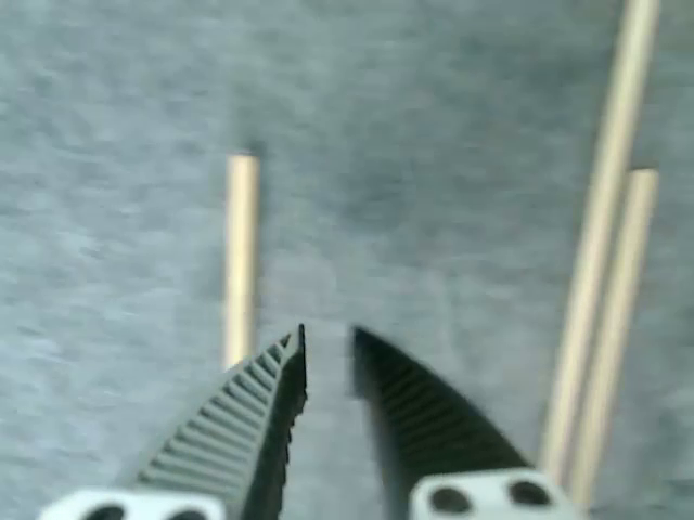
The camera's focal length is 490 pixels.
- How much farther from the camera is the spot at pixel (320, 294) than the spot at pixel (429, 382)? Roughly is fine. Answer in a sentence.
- The spot at pixel (320, 294) is farther by 63 millimetres.
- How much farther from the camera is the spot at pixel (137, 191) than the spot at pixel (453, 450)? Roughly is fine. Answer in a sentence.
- The spot at pixel (137, 191) is farther by 68 millimetres.
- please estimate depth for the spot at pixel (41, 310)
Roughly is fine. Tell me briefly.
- Maybe 169 millimetres.
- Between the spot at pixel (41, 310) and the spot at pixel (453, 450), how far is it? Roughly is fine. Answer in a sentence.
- The distance is about 149 millimetres.
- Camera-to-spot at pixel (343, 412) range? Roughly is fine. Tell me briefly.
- 187 millimetres.
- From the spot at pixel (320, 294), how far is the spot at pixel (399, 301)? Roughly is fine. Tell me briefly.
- roughly 28 millimetres
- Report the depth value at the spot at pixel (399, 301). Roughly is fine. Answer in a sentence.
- Its depth is about 170 millimetres.
